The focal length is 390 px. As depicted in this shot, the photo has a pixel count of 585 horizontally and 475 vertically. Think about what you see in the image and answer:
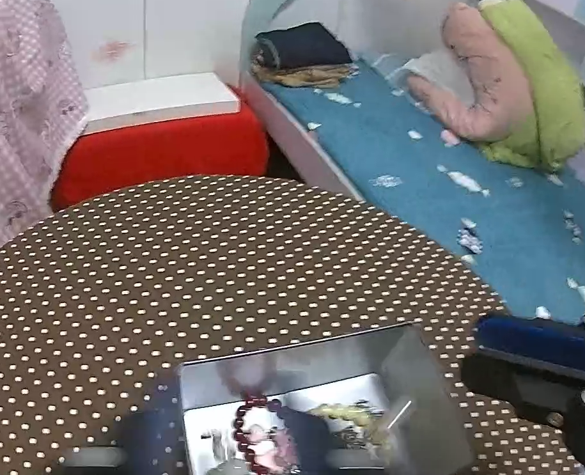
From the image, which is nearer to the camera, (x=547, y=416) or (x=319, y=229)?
(x=547, y=416)

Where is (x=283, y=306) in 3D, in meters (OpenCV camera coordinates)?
(-0.007, 0.054, 0.306)

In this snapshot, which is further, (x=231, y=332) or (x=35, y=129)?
(x=35, y=129)

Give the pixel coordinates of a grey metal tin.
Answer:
(437,400)

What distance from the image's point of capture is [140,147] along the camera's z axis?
118.6 centimetres

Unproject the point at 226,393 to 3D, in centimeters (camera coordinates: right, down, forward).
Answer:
(-3.9, 9.4, 22.2)

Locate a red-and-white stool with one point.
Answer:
(162,138)

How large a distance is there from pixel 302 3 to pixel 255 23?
0.716 feet

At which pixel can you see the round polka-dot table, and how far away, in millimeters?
[98, 304], 276 millimeters

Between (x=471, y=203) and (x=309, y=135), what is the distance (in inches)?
20.00

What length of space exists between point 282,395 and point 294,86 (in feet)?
4.17

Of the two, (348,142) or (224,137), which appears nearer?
(348,142)

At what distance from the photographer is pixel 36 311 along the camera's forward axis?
26.0cm

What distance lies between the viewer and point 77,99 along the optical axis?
108.4cm

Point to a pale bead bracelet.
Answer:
(354, 416)

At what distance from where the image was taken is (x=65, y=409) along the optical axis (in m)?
0.21

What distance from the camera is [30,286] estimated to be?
0.28 metres

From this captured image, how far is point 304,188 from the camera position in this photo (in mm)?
424

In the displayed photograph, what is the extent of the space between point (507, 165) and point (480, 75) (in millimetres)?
329

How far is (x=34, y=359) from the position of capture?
23.0cm

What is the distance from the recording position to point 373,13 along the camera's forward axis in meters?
1.55

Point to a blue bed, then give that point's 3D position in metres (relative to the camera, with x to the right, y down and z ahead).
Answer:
(450,189), at (0.445, -0.141, 1.045)

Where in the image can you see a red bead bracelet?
(249, 435)
